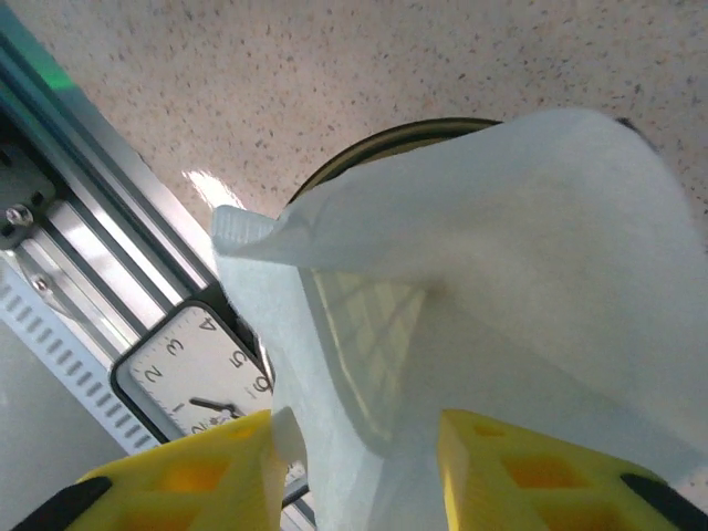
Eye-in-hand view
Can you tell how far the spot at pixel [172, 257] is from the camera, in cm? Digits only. 30.0
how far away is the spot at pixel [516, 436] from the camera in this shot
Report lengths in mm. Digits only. 75
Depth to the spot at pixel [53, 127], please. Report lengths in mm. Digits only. 292
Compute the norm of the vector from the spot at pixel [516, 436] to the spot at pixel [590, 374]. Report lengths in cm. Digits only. 5.7
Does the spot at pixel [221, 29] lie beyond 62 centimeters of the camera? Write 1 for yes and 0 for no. 0
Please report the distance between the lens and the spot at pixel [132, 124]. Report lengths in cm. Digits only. 28.3
